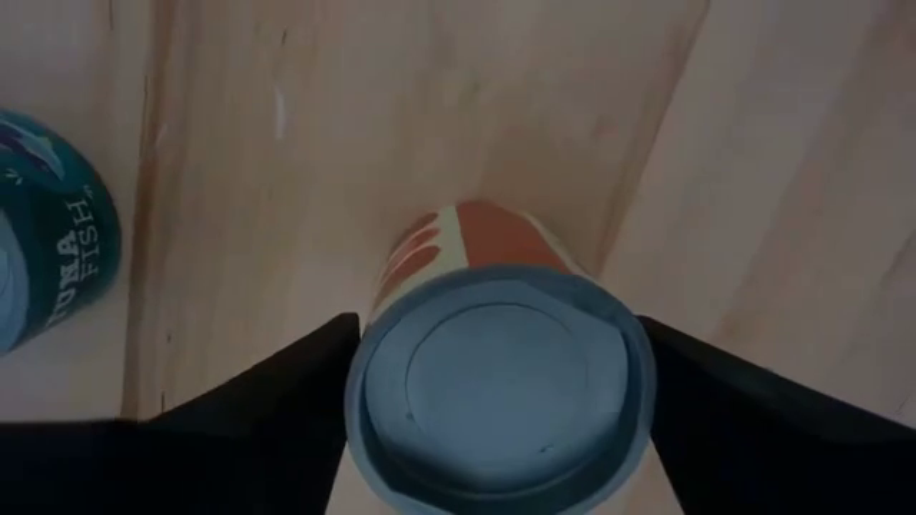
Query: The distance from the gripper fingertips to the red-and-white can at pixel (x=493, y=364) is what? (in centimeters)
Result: 1.9 cm
